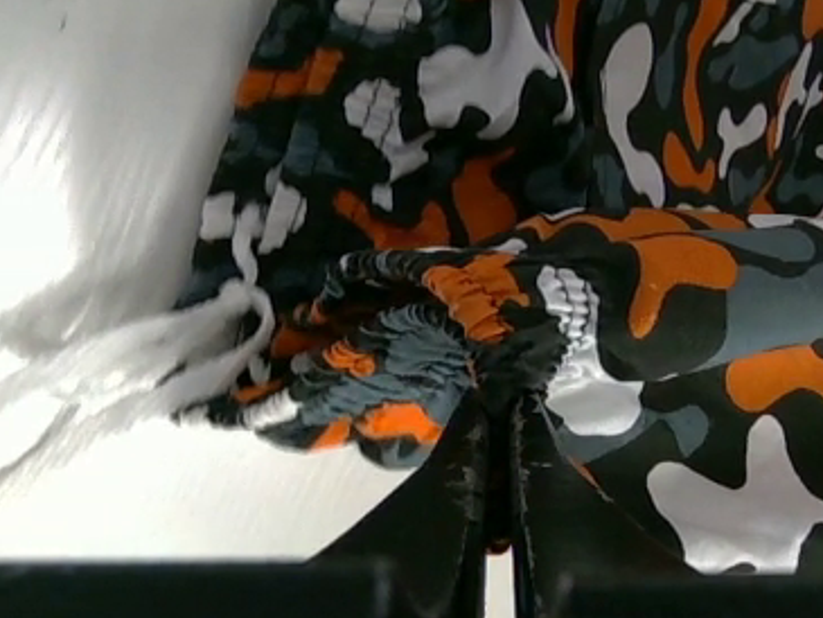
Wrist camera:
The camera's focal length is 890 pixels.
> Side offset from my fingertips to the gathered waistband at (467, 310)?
Left by 0.4 cm
